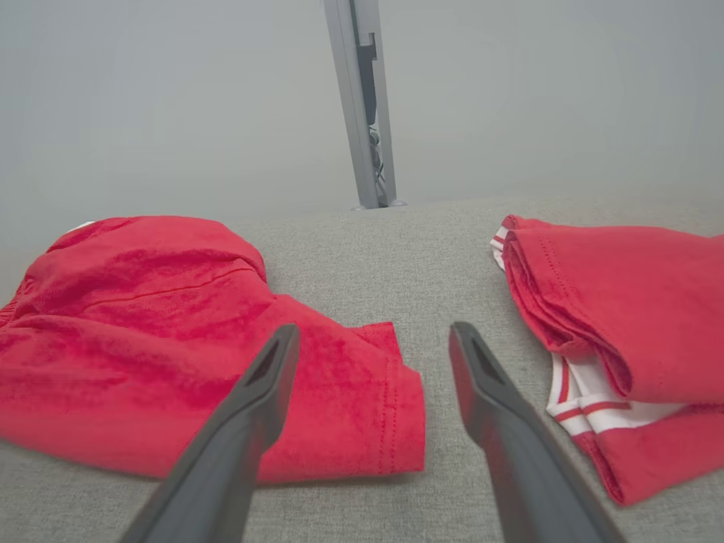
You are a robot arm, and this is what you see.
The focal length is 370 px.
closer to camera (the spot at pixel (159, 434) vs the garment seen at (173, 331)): The spot at pixel (159, 434)
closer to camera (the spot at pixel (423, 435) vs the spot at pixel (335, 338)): The spot at pixel (423, 435)
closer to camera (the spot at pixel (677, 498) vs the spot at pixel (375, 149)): The spot at pixel (677, 498)
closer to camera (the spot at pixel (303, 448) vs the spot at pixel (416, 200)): The spot at pixel (303, 448)
